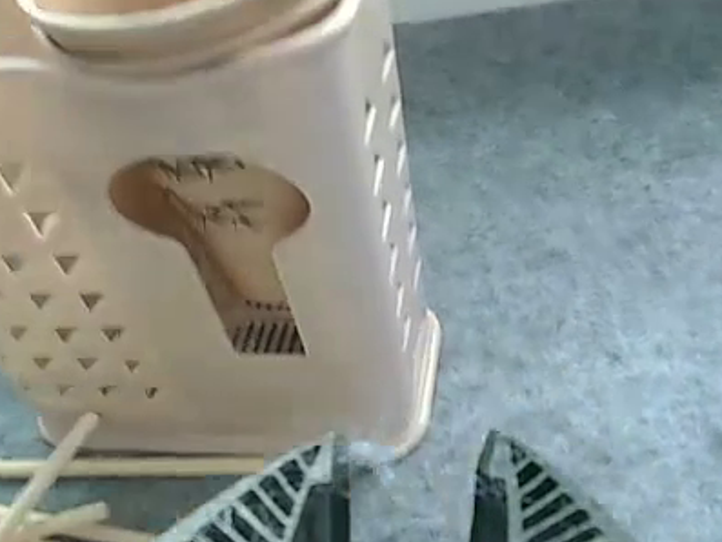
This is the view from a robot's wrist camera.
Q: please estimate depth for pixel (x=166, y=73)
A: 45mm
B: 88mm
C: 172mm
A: C
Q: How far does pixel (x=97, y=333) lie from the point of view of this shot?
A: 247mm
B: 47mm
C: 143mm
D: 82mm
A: A
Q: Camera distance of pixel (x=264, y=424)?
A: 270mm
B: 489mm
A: A
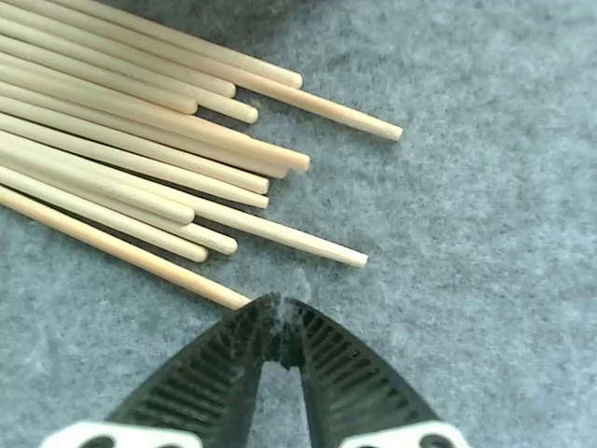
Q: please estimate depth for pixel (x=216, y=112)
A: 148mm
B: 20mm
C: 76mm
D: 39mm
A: A
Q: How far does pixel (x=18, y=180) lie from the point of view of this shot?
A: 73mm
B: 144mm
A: B
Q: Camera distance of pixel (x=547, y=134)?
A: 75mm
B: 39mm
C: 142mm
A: C
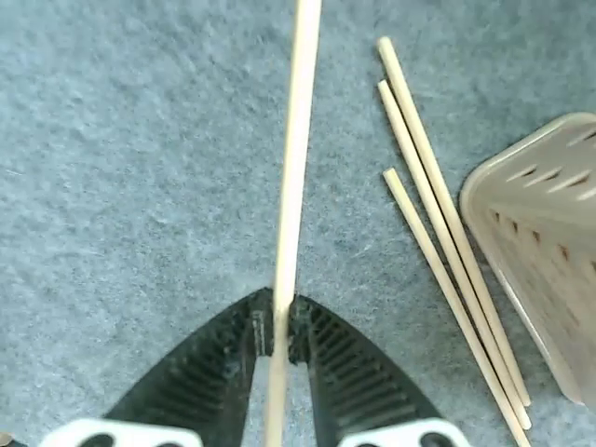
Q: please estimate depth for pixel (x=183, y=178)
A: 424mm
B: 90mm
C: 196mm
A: C
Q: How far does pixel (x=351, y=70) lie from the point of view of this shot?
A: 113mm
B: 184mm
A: B
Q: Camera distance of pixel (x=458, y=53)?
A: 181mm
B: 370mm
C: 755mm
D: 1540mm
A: A
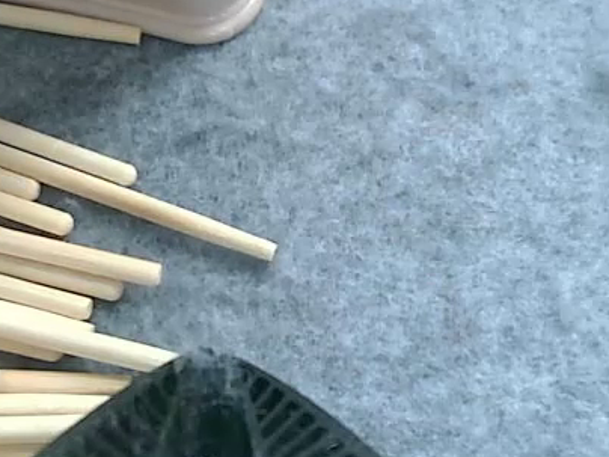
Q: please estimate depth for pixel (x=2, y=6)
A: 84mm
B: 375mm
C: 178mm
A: C
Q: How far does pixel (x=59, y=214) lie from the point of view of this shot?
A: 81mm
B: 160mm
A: B
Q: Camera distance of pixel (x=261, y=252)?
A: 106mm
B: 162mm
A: B
